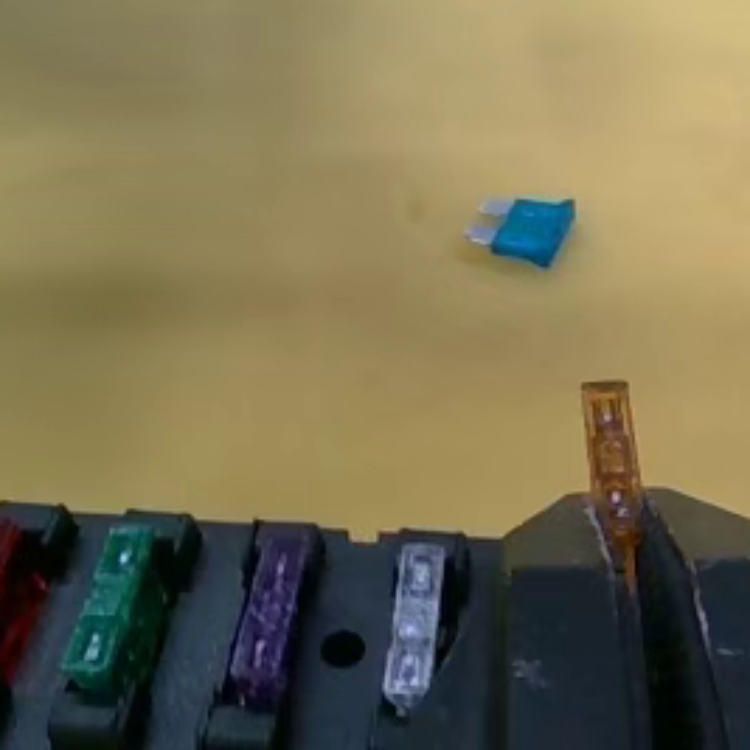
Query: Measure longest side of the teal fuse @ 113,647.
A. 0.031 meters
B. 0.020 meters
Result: B. 0.020 meters
